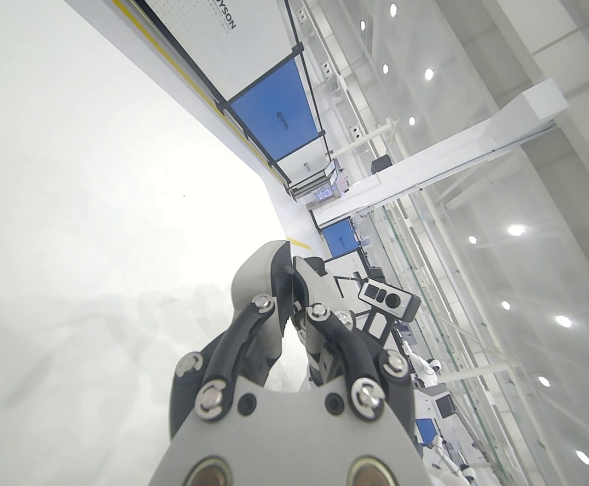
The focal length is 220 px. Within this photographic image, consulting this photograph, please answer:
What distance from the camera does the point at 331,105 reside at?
220.92 inches

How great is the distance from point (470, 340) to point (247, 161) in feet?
19.277

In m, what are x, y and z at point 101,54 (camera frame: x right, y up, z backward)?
(-0.238, 0.252, -0.249)

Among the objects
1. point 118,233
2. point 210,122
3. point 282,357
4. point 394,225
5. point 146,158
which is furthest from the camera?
point 394,225

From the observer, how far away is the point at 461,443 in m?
4.129

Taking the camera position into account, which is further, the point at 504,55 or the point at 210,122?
the point at 504,55

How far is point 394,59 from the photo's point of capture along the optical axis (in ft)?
14.215

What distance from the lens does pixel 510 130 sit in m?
2.486

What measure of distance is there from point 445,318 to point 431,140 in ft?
13.154

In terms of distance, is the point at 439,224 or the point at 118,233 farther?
the point at 439,224

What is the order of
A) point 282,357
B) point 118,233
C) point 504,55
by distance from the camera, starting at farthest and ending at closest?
point 504,55 > point 282,357 > point 118,233

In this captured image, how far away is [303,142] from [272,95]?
935mm

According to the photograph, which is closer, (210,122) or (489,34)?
(210,122)

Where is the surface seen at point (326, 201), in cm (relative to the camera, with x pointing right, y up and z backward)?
(77.2, 120.5, -452.2)

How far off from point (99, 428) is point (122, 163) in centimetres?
24.1

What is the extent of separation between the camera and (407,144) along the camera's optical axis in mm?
4807

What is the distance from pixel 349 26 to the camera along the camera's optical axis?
16.838 feet

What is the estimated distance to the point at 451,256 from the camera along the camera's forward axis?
4.620m

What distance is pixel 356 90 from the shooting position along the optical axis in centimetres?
544.0

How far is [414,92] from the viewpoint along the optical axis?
4.129 m

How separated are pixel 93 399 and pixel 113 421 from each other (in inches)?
0.83

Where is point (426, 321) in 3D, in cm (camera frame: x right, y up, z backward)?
(333.7, -158.2, -511.2)

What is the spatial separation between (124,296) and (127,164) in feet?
0.503
